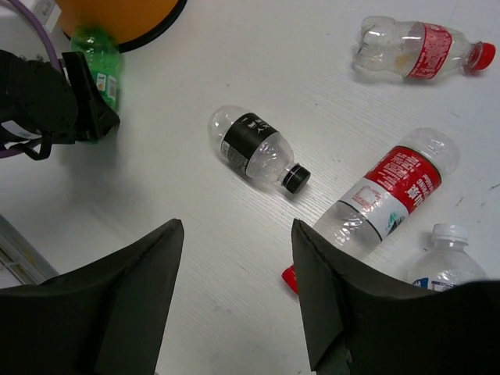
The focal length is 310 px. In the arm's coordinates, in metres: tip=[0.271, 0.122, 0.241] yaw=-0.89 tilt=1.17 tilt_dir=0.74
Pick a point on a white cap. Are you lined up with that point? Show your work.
White cap: pixel (450, 232)
Spot straight below the gripper: (271, 258)
Gap right in the picture ≈ 0.183 m
Gap up in the picture ≈ 0.021 m
Picture right, in the arm's axes = (cos(yaw), sin(yaw)) = (cos(-0.89), sin(-0.89)) = (0.629, -0.777)
Picture up, in the arm's axes = (-sin(yaw), cos(yaw)) = (0.777, 0.629)
Move = gap right · picture right + gap up · picture up = 0.183 · (0.629, -0.777) + 0.021 · (0.777, 0.629) = (0.131, -0.129) m
Goal = tip + move = (0.271, 0.122) + (0.131, -0.129) = (0.402, -0.007) m
Distance to move = √(0.131² + (-0.129)²) = 0.184 m
Lined up (within 0.02 m)? 0.184 ≥ 0.02, so no
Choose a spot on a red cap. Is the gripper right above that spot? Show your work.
Red cap: pixel (483, 55)
Spot straight below the gripper: (271, 258)
Gap right in the picture ≈ 0.255 m
Gap up in the picture ≈ 0.229 m
Picture right, in the arm's axes = (cos(yaw), sin(yaw)) = (cos(-0.89), sin(-0.89)) = (0.629, -0.777)
Picture up, in the arm's axes = (-sin(yaw), cos(yaw)) = (0.777, 0.629)
Move = gap right · picture right + gap up · picture up = 0.255 · (0.629, -0.777) + 0.229 · (0.777, 0.629) = (0.338, -0.054) m
Goal = tip + move = (0.271, 0.122) + (0.338, -0.054) = (0.609, 0.068) m
Distance to move = √(0.338² + (-0.054)²) = 0.342 m
Lined up (within 0.02 m)? 0.342 ≥ 0.02, so no
